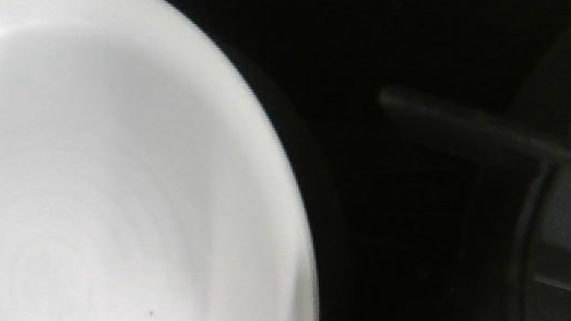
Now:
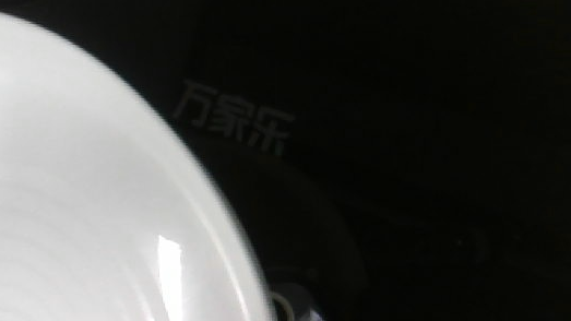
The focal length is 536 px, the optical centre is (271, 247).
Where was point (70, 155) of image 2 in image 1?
out of view
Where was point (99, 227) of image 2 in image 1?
out of view
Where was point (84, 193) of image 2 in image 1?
out of view
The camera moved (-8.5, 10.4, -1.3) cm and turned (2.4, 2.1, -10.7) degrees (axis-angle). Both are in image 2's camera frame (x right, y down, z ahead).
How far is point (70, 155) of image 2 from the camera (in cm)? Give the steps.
Same point in image 1: out of view, so can't triangulate
Depth by eye ≈ 13.0 cm
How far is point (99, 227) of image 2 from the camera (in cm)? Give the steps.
Same point in image 1: out of view, so can't triangulate
Depth by eye ≈ 13.3 cm
